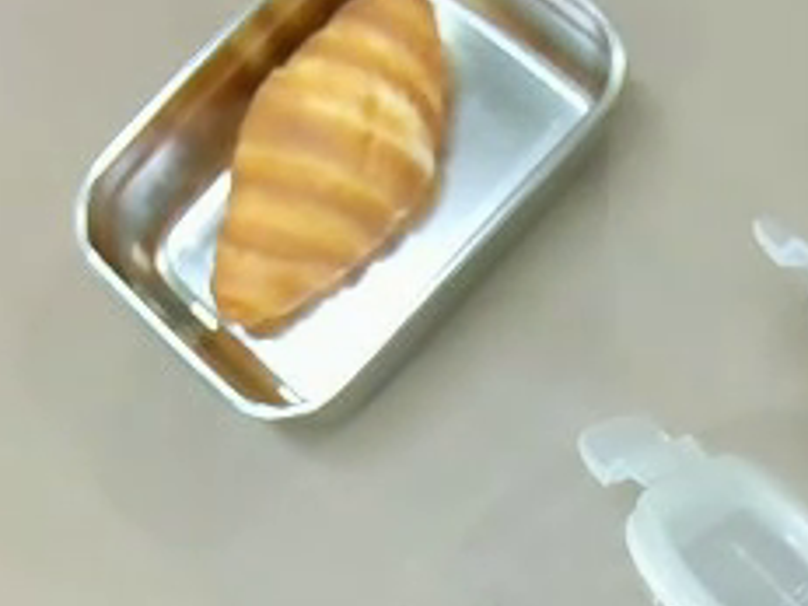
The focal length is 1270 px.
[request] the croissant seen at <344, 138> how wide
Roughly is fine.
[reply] 0.07 m
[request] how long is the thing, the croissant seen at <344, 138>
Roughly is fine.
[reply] 0.12 m
